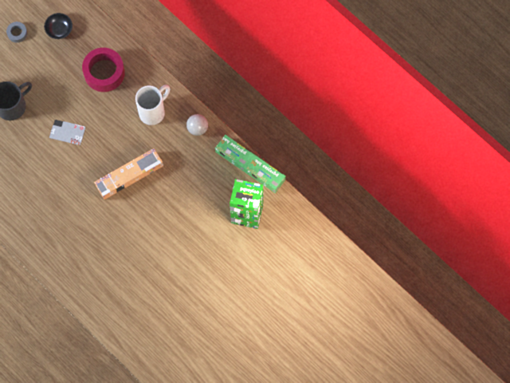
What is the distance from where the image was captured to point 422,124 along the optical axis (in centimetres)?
363.8

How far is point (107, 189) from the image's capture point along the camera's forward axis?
377.1 centimetres

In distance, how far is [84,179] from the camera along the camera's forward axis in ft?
12.52

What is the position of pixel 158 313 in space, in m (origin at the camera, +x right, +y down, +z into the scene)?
(-0.250, 0.314, 3.711)

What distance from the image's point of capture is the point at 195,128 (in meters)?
3.80

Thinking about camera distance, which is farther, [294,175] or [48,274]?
[294,175]

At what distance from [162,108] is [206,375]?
28.19 inches

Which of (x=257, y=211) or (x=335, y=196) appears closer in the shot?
(x=257, y=211)

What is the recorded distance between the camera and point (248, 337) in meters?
3.69

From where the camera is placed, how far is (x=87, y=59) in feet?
12.68

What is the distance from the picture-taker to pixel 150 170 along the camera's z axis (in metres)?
3.80

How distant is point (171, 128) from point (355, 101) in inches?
19.91

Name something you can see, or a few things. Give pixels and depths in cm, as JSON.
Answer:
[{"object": "box", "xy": [250, 163], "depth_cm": 378.7}, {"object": "mug", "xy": [151, 104], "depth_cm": 387.4}]

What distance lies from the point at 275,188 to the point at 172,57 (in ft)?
3.23

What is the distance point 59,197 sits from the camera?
380.3 centimetres

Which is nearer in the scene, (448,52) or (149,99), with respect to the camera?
(149,99)

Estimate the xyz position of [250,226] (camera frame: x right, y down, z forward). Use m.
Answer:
(-0.011, 0.091, 3.761)

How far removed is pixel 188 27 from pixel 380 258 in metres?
0.97
